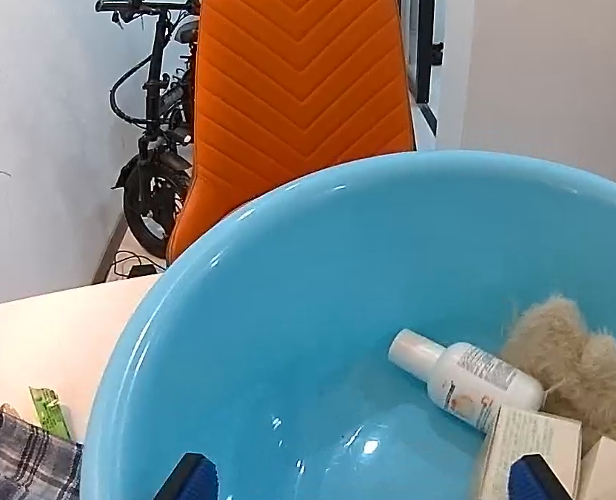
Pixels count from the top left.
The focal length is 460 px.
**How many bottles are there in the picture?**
One bottle

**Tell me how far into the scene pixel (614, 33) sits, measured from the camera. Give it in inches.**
Estimated at 43.2 inches.

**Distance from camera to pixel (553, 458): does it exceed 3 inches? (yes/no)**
Yes.

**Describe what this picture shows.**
A large blue basin on a pale table holds a white bottle, pale boxes and a fluffy beige item, with an orange chair and a black bike behind it.

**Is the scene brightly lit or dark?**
Brightly lit

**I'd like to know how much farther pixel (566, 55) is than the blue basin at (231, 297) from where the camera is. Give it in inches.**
It's 38.9 inches farther away.

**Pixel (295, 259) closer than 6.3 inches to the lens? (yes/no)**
No.

